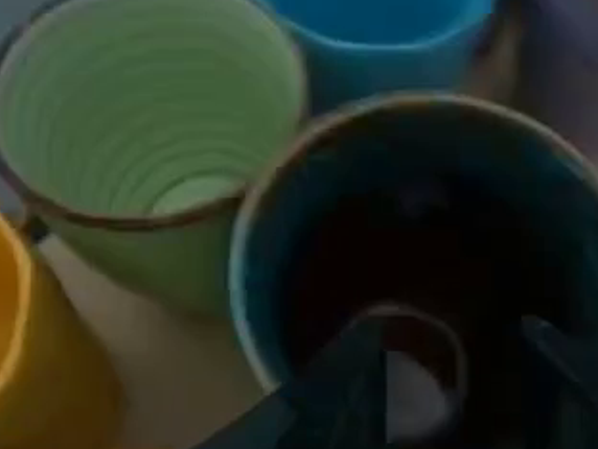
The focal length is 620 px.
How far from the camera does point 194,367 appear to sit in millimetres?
246

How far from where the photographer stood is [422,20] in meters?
0.244

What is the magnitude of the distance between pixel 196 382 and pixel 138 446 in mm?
29

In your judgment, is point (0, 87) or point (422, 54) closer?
point (0, 87)

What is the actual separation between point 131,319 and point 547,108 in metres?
0.199

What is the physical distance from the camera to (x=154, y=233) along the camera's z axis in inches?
6.33

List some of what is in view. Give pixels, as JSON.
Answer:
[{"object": "green mug", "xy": [152, 129]}, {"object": "dark brown mug", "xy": [428, 277]}]

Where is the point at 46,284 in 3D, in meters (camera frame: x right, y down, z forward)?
(-0.061, 0.015, 0.164)

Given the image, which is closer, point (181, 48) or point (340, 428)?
point (340, 428)

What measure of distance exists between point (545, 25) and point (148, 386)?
209 mm

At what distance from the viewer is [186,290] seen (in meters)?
0.201

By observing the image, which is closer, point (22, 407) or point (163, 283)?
point (22, 407)

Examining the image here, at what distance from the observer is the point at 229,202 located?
0.157 meters

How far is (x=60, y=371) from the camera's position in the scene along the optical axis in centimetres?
17.0

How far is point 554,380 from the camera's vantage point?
0.261 feet

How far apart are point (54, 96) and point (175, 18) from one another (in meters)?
0.043

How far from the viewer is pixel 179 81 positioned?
0.699ft

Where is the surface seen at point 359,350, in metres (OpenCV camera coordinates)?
(0.009, 0.018, 0.089)
